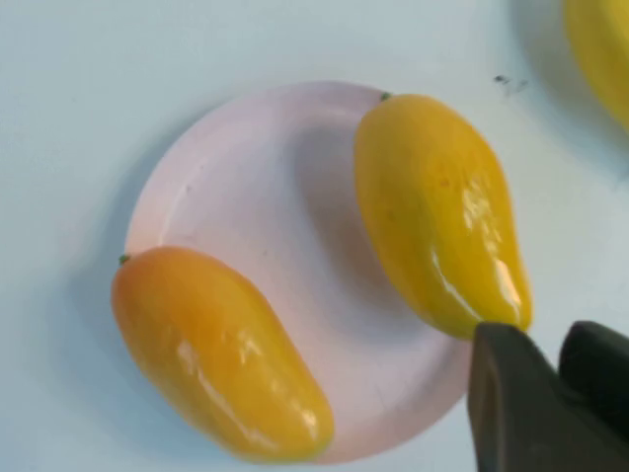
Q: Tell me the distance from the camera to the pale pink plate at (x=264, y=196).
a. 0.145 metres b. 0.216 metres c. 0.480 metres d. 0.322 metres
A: d
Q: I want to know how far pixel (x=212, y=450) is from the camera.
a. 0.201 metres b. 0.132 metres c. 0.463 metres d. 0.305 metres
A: d
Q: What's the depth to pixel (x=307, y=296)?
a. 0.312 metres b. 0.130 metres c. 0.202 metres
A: a
